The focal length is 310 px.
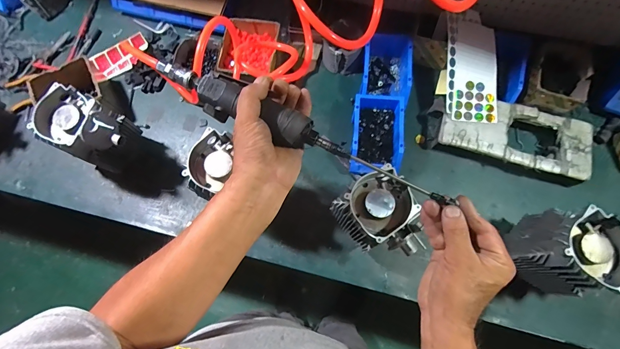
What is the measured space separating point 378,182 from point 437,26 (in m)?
0.488

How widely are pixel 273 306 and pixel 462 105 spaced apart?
1.061 metres

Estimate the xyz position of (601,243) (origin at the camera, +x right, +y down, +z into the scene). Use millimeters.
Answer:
(492, 117, 542)

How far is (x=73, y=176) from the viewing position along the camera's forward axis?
78.1 centimetres

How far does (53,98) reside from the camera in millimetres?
621

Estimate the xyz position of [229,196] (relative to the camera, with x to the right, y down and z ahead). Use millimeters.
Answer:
(-88, 24, 338)

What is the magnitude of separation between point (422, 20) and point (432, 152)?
37.5 cm

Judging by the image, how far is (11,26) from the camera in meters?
0.890

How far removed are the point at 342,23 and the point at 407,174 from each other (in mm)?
419

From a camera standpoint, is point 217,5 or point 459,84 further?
point 217,5

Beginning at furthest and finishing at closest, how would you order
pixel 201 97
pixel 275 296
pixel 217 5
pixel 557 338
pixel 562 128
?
pixel 275 296 > pixel 217 5 > pixel 562 128 > pixel 557 338 > pixel 201 97

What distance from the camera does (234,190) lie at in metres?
0.338

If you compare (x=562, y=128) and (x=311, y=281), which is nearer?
(x=562, y=128)

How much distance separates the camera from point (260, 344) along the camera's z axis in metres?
0.303

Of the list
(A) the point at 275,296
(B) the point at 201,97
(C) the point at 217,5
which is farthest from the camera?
(A) the point at 275,296

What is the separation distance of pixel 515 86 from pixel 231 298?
1.233 meters

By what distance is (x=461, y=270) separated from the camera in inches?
13.00

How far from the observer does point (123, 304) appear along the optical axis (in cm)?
31.0

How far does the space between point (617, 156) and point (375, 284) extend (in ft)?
2.201

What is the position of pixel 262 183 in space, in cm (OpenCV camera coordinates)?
(-5.2, 1.0, 34.0)

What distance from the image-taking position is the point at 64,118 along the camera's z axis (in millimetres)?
622

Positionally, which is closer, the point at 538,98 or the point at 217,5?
the point at 538,98

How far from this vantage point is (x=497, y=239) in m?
0.346
